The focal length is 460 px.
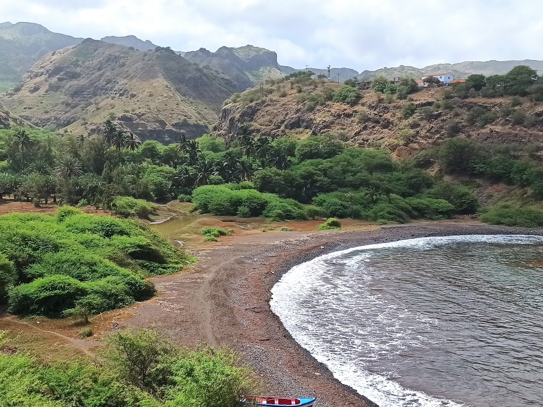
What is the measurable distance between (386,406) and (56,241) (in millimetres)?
27657

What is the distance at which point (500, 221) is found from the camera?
7507 centimetres

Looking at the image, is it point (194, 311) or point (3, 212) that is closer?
point (194, 311)

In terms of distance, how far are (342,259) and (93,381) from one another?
36.0m

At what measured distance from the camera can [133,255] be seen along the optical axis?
130 ft

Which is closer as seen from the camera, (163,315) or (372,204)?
(163,315)

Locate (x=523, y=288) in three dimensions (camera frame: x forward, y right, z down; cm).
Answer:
(4023, 2188, 747)

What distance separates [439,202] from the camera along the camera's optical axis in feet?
262

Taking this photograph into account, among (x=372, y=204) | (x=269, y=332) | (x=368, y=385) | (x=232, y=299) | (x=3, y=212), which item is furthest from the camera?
(x=372, y=204)

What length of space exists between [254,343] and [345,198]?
55.7 meters

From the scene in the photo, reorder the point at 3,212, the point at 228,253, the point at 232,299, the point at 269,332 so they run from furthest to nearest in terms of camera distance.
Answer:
1. the point at 3,212
2. the point at 228,253
3. the point at 232,299
4. the point at 269,332

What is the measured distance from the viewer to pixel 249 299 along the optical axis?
112 feet

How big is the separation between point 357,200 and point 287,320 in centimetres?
5044

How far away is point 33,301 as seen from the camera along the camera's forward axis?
93.0 ft

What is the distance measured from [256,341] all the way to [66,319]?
39.1 feet

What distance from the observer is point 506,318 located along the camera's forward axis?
32129 mm

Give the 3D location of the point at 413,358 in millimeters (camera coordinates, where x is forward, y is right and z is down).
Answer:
(25099, 7800, 8568)

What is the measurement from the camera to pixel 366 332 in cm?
2881

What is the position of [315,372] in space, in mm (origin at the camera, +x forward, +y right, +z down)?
(22856, 2223, 8561)

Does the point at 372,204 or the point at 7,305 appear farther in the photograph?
the point at 372,204

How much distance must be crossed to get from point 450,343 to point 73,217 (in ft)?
116

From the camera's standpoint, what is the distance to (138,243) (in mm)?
39743

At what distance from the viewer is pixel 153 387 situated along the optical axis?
15.9 m
